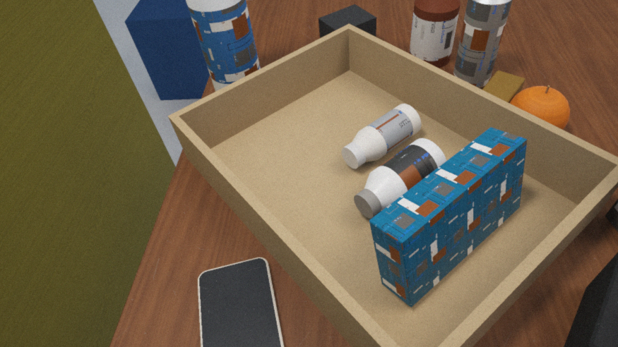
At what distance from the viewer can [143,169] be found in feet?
3.60

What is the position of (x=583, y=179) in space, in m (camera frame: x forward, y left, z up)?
(0.424, -0.287, -0.006)

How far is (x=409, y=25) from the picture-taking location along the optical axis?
735 millimetres

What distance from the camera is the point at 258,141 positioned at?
563mm

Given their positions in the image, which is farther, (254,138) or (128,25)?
(128,25)

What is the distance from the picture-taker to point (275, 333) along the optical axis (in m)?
0.38

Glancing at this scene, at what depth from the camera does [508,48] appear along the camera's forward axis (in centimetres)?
66.0

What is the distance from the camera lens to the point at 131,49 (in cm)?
256.2

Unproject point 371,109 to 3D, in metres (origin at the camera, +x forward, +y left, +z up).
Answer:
(0.585, -0.089, 0.092)

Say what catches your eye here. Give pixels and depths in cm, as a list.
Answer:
- box (448,214): 35.2 cm
- bottle (382,135): 49.1 cm

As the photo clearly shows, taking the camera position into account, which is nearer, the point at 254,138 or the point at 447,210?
the point at 447,210

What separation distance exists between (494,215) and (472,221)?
0.137ft

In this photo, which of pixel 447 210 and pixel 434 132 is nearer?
pixel 447 210

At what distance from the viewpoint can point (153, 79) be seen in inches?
81.43

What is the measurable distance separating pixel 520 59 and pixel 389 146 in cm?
30.8

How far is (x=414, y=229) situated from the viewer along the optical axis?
332 millimetres

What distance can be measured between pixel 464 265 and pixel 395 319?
92 millimetres

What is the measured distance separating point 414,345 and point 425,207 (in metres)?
0.13
